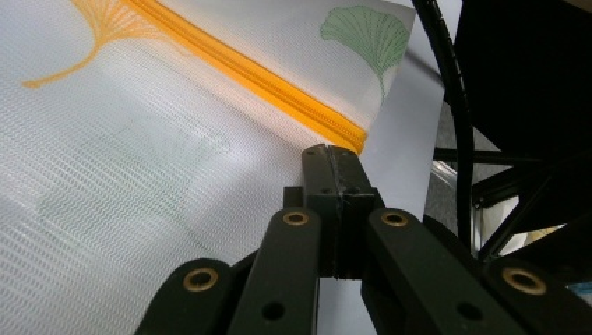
**Question:** What depth does the camera see the point at x=187, y=76 at (centimetres)? Just the number.
**Answer:** 10.7

**Question:** What depth does the camera see the point at x=85, y=76 at (centimetres)? Just the number.
**Answer:** 9.1

**Question:** What depth does the camera see the point at x=91, y=176 at (centimetres)? Just the number.
**Answer:** 8.1

**Question:** What depth does the camera see the point at x=407, y=134 at (centimetres)? Just the number.
**Answer:** 14.6

**Question:** What depth does the camera see the point at x=45, y=221 at (centimetres)? Just the number.
**Answer:** 7.3

**Question:** What depth does the camera see the point at x=175, y=247 at (centimetres)? Just the number.
**Answer:** 8.3

**Question:** What's the z-distance of the point at x=77, y=246 from the camera (centimetres)? Just the number.
**Answer:** 7.4

